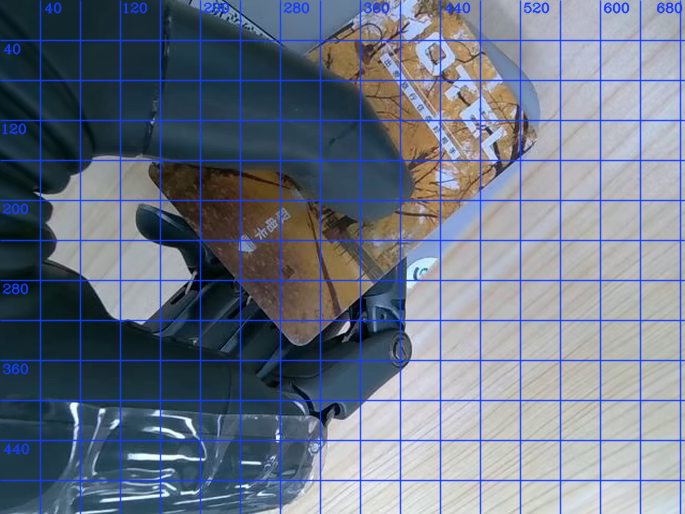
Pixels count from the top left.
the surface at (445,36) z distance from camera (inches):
4.9
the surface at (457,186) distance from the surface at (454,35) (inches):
1.6
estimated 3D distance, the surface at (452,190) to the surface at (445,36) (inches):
1.7
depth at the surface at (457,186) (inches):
4.9
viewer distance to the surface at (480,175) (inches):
4.9
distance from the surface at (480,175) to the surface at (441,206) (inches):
0.5
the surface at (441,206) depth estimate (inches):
4.9
